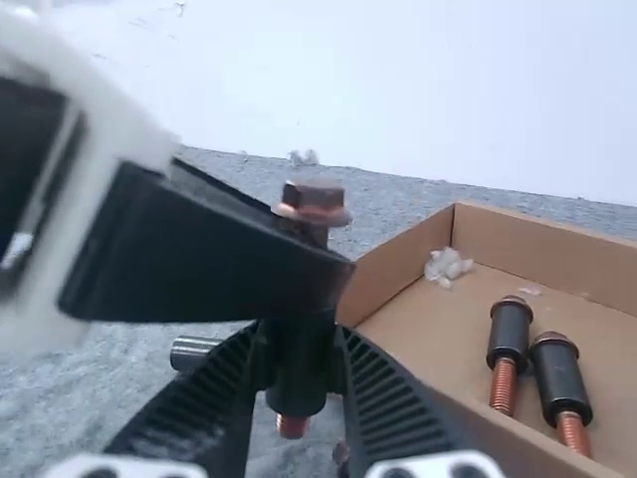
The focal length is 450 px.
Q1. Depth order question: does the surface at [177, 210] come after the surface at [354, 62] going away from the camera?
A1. No

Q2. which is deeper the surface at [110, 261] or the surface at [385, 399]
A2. The surface at [385, 399]

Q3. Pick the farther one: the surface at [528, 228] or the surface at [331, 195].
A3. The surface at [528, 228]

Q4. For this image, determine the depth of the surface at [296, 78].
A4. 47.1 cm

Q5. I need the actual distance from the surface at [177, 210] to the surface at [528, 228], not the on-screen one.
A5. 25.6 cm

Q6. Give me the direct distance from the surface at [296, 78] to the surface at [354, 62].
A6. 7.0 cm

